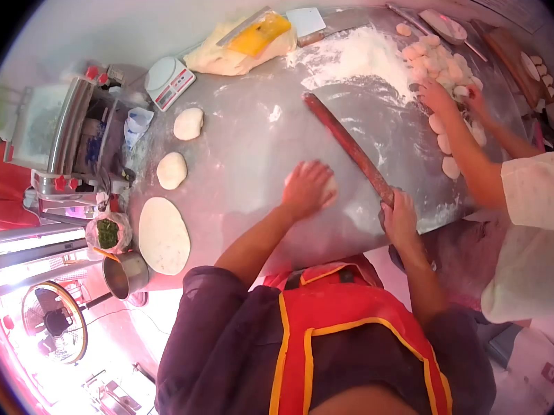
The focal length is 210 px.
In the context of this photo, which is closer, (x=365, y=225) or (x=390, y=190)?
(x=390, y=190)

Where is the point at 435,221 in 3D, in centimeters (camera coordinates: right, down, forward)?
(42.3, 3.6, 45.5)

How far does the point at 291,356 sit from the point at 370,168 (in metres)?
0.417

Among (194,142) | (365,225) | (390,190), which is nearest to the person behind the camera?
(390,190)

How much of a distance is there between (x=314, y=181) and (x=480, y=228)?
0.492 metres

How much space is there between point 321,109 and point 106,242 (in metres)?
0.857

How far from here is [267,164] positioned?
51.9 centimetres

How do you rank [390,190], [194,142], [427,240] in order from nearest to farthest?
[390,190] < [194,142] < [427,240]

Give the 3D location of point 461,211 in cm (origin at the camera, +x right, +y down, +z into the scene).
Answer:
(52.7, 1.0, 43.9)

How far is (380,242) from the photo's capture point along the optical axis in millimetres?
555

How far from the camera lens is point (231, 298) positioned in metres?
0.259

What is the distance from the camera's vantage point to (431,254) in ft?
1.810

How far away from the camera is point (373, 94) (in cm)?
46.8

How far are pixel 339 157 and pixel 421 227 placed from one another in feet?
0.942

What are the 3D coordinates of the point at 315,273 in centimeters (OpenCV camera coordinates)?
(8.6, 15.1, 46.1)

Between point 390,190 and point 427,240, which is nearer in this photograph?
point 390,190

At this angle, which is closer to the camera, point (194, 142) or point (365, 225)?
point (365, 225)

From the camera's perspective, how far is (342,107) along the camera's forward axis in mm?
484

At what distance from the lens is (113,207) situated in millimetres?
573

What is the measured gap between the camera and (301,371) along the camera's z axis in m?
0.148

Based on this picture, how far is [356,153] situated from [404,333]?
1.276ft

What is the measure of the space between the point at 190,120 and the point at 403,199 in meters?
0.580

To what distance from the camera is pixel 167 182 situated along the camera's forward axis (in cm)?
54.0
